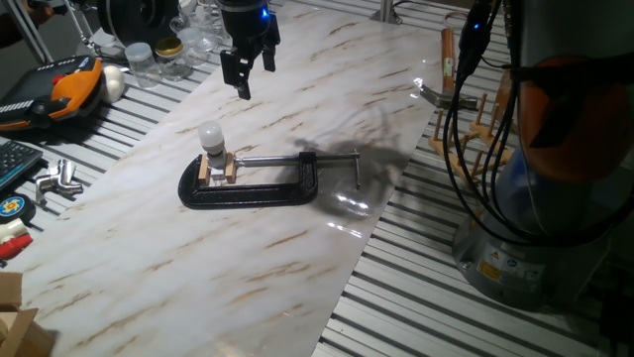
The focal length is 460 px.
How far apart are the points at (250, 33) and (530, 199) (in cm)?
49.1
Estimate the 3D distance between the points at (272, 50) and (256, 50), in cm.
7.0
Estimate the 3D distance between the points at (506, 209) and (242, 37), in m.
0.483
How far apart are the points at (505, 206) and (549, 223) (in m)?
0.062
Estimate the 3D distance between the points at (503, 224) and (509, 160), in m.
0.099
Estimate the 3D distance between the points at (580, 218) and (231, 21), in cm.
58.8
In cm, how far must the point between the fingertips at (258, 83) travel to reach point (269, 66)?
4.4
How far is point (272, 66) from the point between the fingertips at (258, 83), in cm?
4.5
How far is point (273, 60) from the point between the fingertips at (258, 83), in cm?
5.2
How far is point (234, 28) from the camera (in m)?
0.712
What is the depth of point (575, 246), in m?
0.655
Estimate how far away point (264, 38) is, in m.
0.765
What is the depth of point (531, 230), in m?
0.653
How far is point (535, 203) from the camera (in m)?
0.653
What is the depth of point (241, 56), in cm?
75.9
